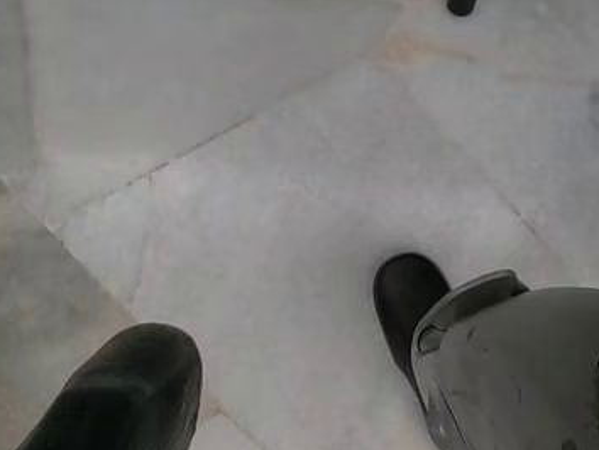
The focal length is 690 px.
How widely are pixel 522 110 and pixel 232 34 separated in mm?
266

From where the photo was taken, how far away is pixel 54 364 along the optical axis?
652mm

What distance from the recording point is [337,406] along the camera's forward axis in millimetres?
627

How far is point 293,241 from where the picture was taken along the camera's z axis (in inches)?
24.94

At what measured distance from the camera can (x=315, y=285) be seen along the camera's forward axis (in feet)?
2.072

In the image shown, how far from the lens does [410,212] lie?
62.7 cm

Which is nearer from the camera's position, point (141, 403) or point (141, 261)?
point (141, 403)

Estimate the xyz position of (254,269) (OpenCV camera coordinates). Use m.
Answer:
(-0.040, 0.042, 0.636)

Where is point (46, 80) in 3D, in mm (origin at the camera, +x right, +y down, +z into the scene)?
(-225, -128, 649)

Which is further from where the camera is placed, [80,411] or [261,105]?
[261,105]

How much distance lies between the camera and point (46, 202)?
651mm

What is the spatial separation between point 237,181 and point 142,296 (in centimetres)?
13.8

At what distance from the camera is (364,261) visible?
24.75 inches

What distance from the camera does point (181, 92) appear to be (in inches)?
25.21

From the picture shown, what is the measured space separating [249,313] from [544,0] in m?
0.383

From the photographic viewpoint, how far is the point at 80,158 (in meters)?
0.648

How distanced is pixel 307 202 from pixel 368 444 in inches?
9.08

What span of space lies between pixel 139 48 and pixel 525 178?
1.197 ft

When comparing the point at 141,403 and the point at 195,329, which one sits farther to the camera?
the point at 195,329

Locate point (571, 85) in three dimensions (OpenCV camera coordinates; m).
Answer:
(0.244, -0.124, 0.618)

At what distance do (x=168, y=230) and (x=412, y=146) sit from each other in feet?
0.767
